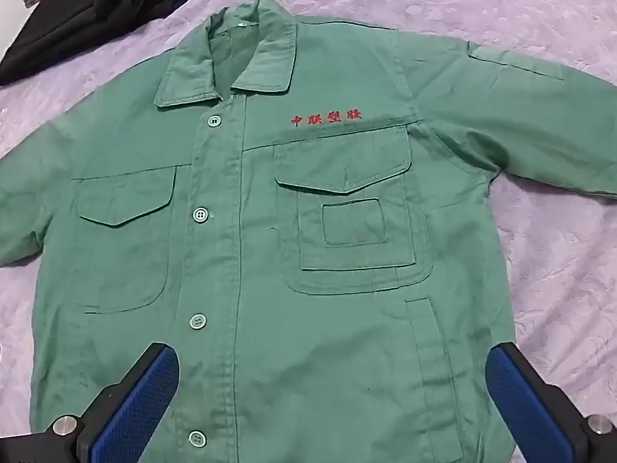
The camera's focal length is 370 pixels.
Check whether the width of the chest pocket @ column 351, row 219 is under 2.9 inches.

no

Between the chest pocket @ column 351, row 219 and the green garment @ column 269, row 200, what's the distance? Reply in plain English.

The 3D distance between the chest pocket @ column 351, row 219 and the green garment @ column 269, row 200 comes to 8.4 centimeters.

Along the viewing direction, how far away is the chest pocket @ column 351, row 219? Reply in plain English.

The chest pocket @ column 351, row 219 is at a depth of 34.3 centimeters.

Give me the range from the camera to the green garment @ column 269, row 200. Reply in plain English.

From the viewpoint of this photo, the green garment @ column 269, row 200 is 35.6 centimeters away.

